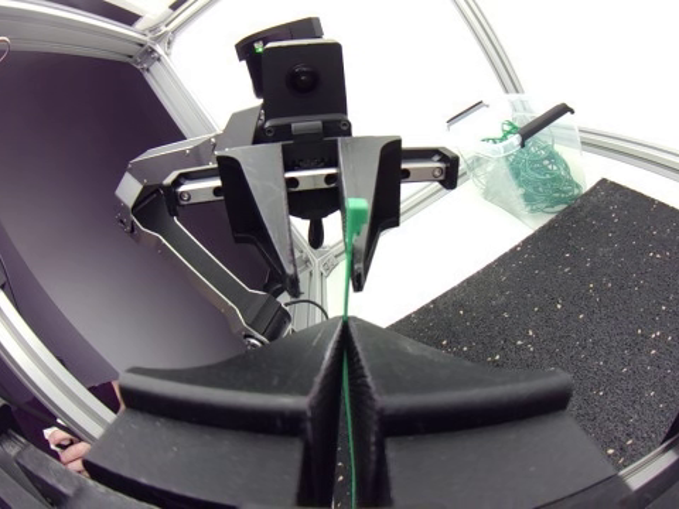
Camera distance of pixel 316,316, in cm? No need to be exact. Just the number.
63
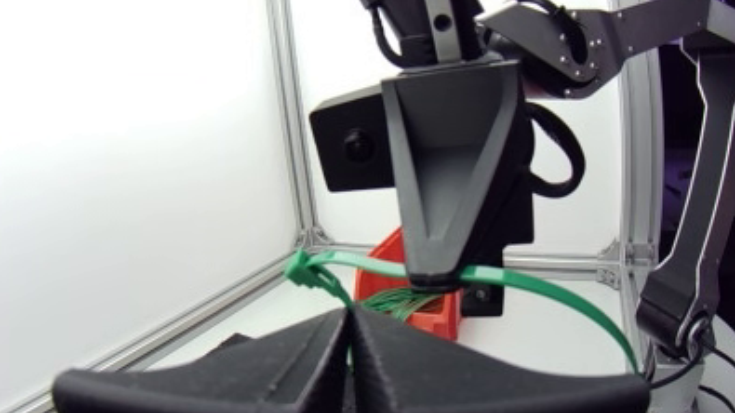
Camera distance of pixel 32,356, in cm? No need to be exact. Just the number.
44
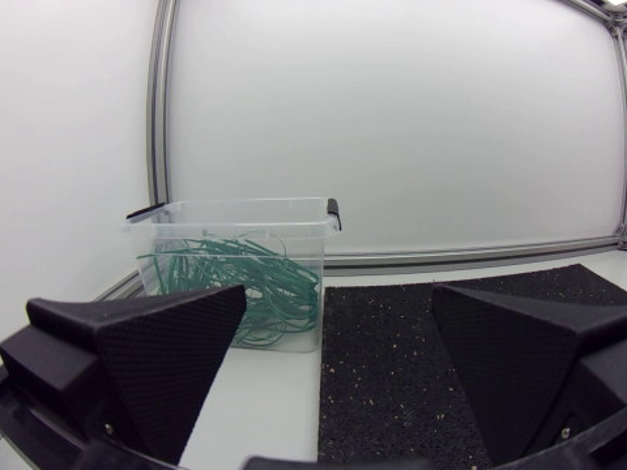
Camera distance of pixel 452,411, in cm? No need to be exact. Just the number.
23
